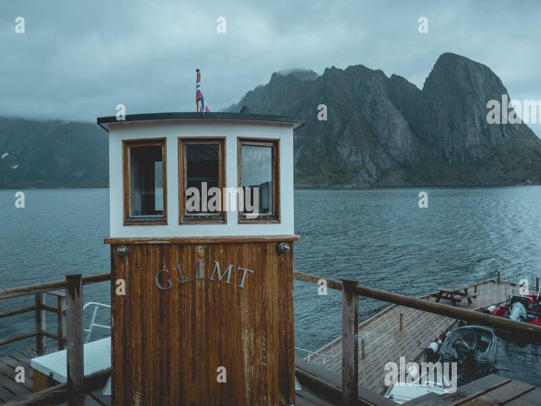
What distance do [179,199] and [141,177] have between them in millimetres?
654

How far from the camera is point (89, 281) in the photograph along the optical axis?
6563 mm

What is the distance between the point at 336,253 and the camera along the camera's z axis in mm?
54783

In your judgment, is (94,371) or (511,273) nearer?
(94,371)

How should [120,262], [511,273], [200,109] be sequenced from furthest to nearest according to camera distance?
[511,273] > [200,109] > [120,262]

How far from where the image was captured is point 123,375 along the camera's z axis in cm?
484

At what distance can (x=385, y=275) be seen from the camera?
142ft

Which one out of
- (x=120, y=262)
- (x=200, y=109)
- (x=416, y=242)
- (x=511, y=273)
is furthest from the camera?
(x=416, y=242)

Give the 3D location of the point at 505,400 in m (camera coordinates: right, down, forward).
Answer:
(2.37, 2.01, 4.47)

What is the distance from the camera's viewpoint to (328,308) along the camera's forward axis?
33.1 m

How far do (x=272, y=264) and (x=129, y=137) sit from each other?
7.66 feet

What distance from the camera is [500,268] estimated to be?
48.5m

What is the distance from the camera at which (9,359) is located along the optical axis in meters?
7.98

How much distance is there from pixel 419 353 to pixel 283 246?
1931 cm

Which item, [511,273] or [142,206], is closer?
[142,206]

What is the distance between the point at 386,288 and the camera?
37.0 meters

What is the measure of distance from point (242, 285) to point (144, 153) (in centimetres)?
204

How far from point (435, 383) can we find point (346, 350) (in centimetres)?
1291

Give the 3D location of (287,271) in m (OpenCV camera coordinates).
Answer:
(0.20, 0.86, 5.27)

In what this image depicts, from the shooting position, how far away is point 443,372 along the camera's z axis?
20451 mm

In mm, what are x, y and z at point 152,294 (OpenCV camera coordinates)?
(-1416, 1092, 4852)

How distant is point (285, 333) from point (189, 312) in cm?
125
